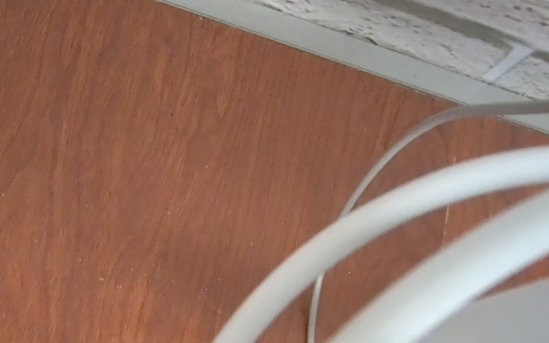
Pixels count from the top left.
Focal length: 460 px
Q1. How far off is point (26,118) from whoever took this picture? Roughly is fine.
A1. approximately 26 cm

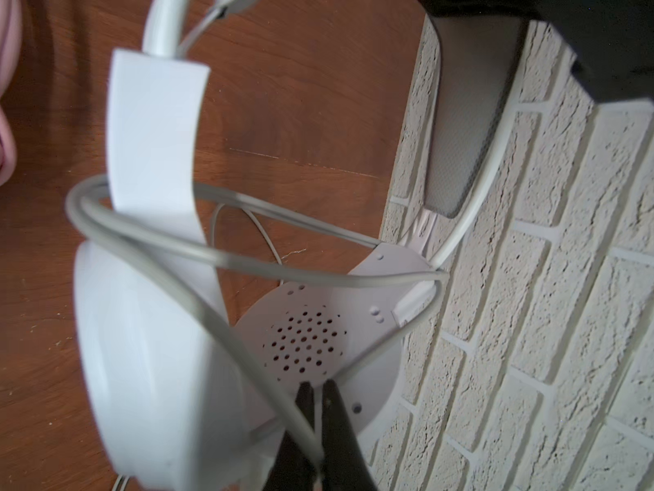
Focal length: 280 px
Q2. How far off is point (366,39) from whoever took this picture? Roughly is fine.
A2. approximately 31 cm

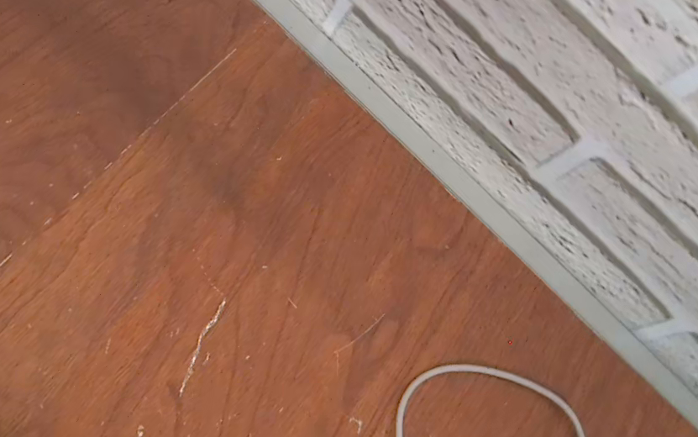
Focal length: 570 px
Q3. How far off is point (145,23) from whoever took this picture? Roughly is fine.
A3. approximately 34 cm

